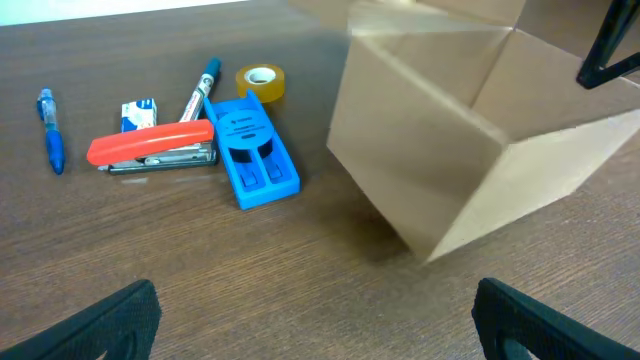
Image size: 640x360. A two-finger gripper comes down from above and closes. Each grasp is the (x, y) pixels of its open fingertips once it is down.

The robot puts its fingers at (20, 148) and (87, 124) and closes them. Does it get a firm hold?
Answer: Yes

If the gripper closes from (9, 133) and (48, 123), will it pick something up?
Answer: No

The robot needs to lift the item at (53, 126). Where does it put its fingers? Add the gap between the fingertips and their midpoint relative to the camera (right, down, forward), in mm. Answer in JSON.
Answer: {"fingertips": [[36, 135], [72, 125]], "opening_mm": 31, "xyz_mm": [-262, -50, 316]}

